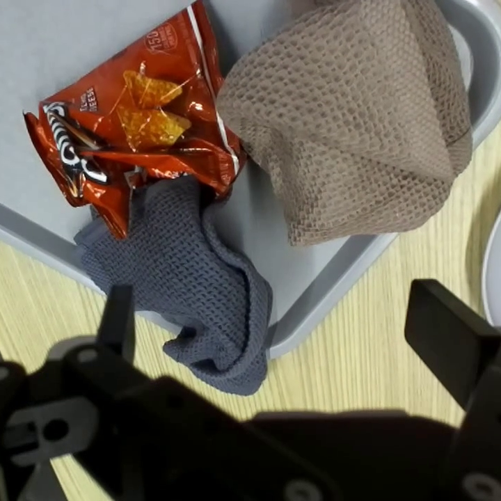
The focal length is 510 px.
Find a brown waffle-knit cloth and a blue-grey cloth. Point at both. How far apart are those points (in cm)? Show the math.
Brown waffle-knit cloth: pixel (342, 98), depth ≈ 23.5 cm
Blue-grey cloth: pixel (197, 282), depth ≈ 31.1 cm
Gap in the image plane ≈ 11.1 cm
Depth gap = 31.1 - 23.5 = 7.6 cm
Straight-line distance = √(gap in the image plane² + depth gap²) = √(11.1² + 7.6²) = 13.5 cm
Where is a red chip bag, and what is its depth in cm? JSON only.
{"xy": [129, 126], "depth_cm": 30.7}
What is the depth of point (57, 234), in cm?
40.7
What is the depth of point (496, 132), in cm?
32.8
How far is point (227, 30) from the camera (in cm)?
32.2
